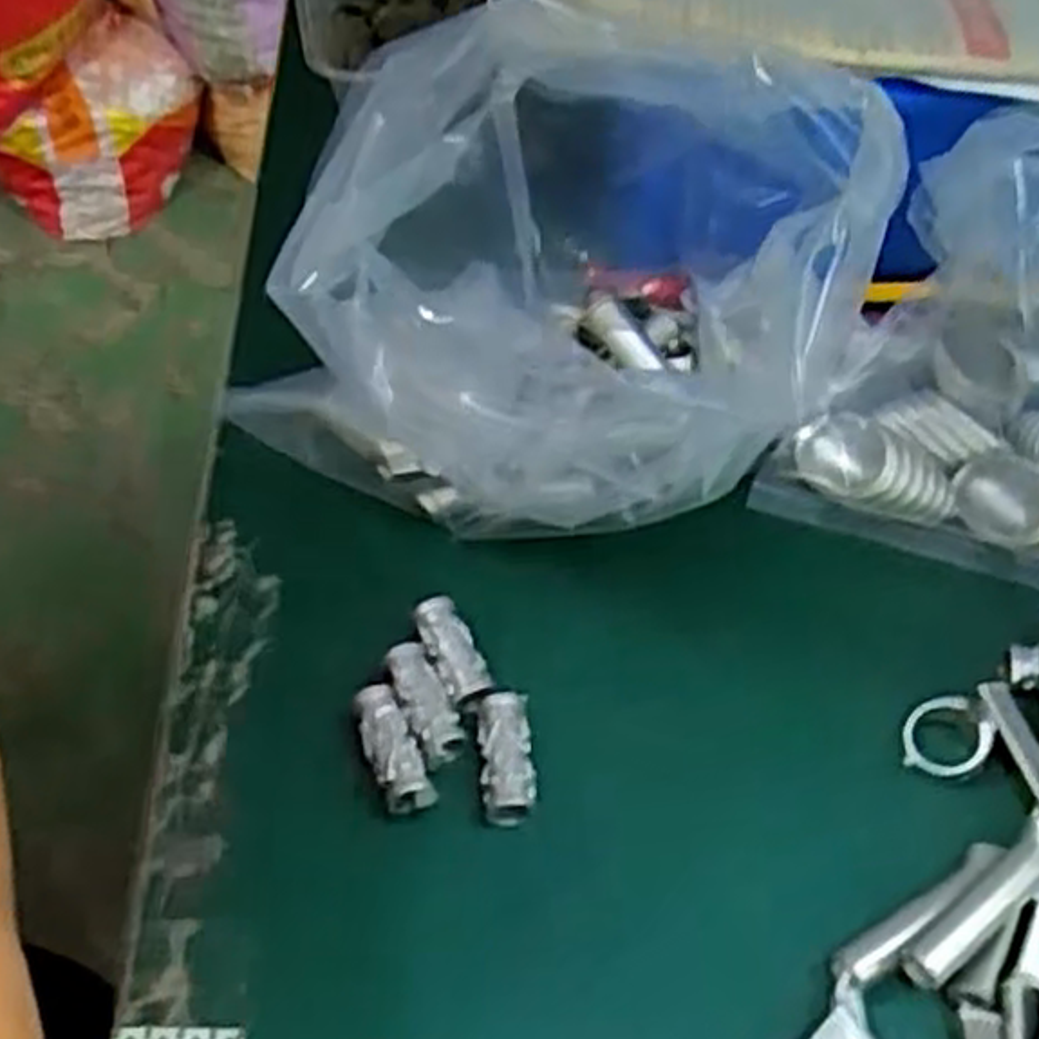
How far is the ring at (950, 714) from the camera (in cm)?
33.6
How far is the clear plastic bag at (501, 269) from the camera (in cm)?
38.1
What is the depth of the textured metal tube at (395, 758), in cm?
33.0
